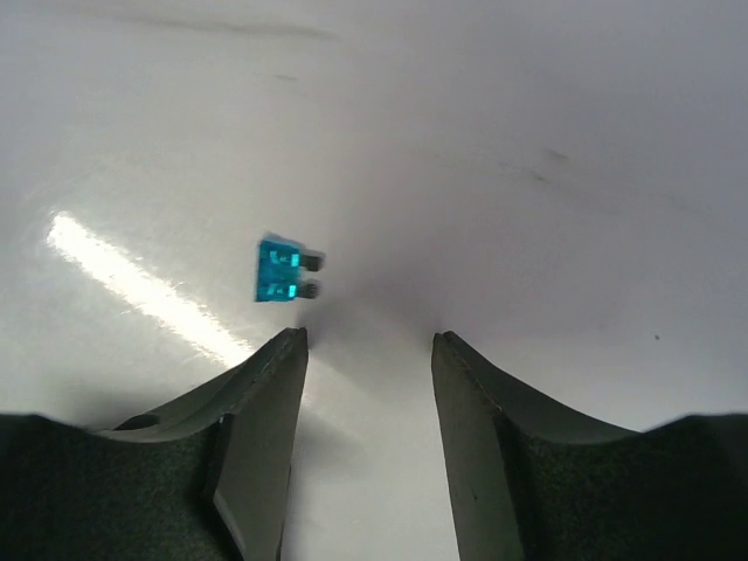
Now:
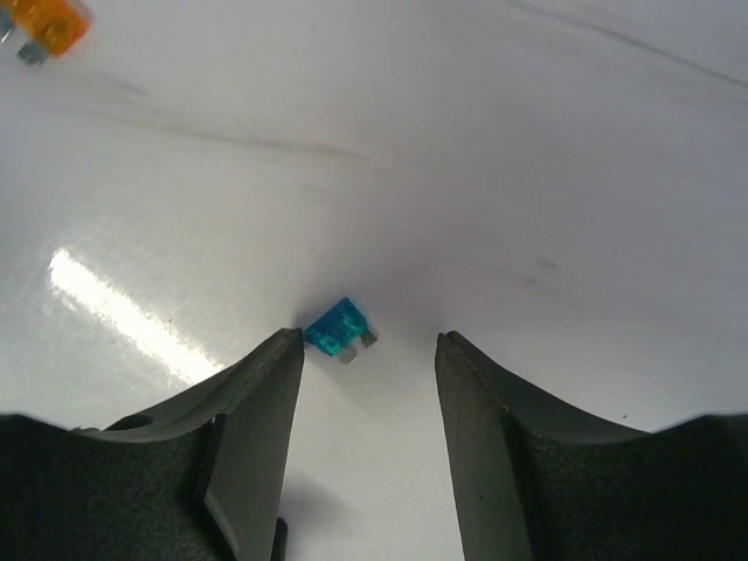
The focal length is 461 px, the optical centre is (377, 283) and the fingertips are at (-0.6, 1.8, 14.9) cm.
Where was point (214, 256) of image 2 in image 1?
[203, 183]
